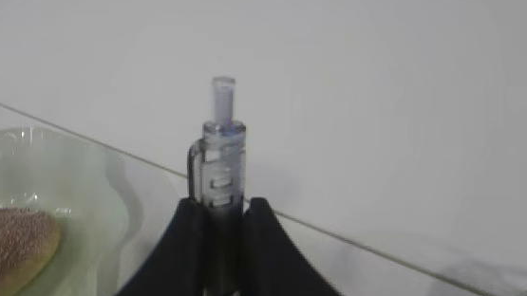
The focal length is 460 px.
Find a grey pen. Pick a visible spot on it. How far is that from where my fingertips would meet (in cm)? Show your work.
Where the fingertips would meet: pixel (219, 211), depth ≈ 12.1 cm
Grey pen: pixel (216, 157), depth ≈ 10.8 cm
Forward = object depth - fingertip depth = 10.8 - 12.1 = -1.3 cm
Right of the fingertips ≈ -0.1 cm
Down from the fingertips ≈ -1.5 cm
Total distance = √(forward² + right² + down²) = √((-1.3)² + (-0.1)² + (-1.5)²) = 2.0 cm
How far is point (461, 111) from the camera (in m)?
0.465
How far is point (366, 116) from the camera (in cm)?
47.2
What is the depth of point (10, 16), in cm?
65.2
